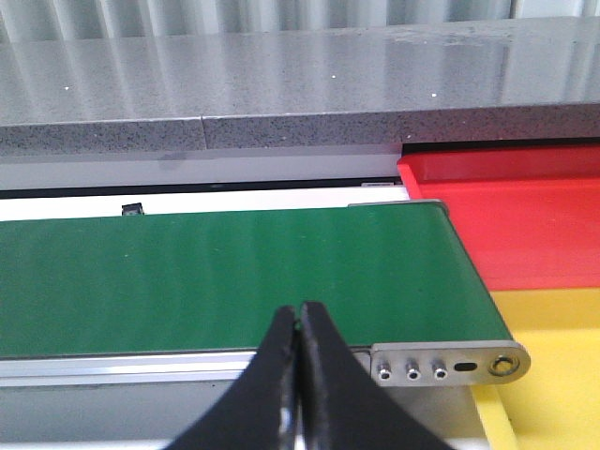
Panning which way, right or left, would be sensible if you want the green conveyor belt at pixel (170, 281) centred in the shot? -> Left.
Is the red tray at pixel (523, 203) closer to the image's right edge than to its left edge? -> Yes.
